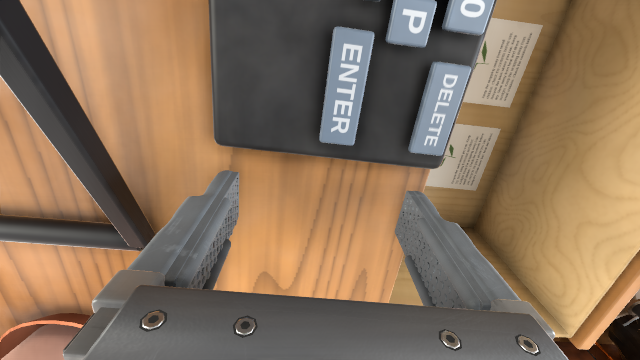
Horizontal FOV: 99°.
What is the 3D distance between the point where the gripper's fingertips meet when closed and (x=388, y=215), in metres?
0.055

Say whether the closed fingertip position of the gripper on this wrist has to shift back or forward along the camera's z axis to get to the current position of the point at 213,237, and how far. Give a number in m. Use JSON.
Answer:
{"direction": "back", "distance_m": 0.054}

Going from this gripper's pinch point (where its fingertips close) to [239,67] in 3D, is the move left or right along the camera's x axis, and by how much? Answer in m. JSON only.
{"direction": "left", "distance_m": 0.039}

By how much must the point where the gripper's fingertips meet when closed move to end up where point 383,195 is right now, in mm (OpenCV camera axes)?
(40, -3, 24)

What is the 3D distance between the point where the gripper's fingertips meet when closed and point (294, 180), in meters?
0.028

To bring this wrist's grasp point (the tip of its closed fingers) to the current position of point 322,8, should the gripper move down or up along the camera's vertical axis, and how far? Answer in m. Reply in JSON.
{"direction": "up", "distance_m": 0.088}

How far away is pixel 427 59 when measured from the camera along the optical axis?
131 millimetres

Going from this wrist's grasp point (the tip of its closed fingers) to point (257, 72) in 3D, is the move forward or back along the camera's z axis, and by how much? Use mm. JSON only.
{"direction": "back", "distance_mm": 21}

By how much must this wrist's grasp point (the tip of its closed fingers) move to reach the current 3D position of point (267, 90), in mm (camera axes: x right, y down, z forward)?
(-26, -57, -18)

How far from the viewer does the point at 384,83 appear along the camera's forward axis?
0.135 m

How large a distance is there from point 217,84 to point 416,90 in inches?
3.83

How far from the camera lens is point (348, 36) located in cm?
11.9

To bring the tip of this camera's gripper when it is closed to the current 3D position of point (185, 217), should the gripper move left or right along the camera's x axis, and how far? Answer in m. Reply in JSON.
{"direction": "left", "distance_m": 0.050}

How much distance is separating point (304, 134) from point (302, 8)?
0.056 m

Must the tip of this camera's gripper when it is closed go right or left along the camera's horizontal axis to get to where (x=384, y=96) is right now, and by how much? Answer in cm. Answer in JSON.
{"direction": "right", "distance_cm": 3.1}

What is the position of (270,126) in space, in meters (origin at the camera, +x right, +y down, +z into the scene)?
(-0.026, -0.028, 0.143)

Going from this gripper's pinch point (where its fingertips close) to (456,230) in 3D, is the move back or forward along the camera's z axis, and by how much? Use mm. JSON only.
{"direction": "back", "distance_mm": 35}

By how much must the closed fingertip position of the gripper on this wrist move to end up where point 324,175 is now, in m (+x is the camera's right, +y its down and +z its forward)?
(0.002, -0.016, 0.017)

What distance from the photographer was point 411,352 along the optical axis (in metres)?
0.055

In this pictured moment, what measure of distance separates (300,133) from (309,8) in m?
0.056
